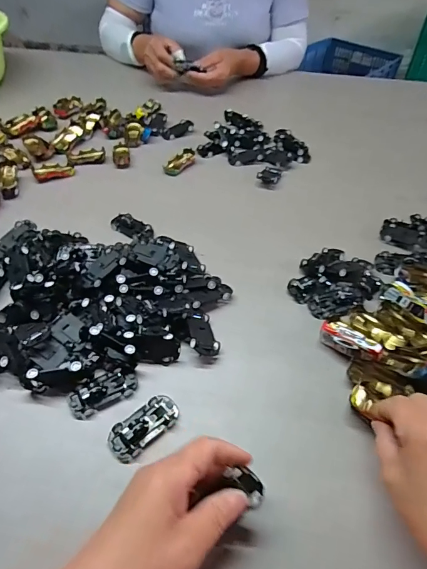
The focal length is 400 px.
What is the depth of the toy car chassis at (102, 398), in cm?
37.5
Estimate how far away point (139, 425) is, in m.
0.35
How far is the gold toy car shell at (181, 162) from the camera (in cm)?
66.1
